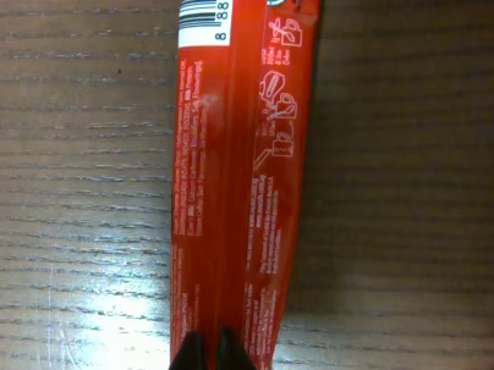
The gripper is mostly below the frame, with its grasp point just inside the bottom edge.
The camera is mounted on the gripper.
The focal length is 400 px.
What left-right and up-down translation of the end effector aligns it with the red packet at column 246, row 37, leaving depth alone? 0.010 m to the right and 0.071 m up
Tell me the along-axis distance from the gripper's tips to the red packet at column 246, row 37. 0.021 m
